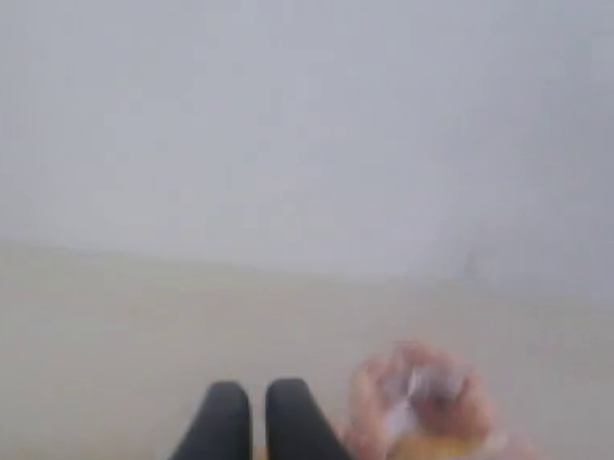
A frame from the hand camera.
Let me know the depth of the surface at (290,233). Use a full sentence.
From where the picture was taken, the surface at (290,233) is about 68.5 centimetres away.
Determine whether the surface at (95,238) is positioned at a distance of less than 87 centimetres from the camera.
Yep
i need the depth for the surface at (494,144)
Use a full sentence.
The surface at (494,144) is at a depth of 64.7 centimetres.
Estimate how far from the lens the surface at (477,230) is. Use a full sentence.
The camera sees the surface at (477,230) at a depth of 67.9 centimetres.
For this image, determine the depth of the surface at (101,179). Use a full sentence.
The z-distance from the camera to the surface at (101,179) is 66.8 centimetres.
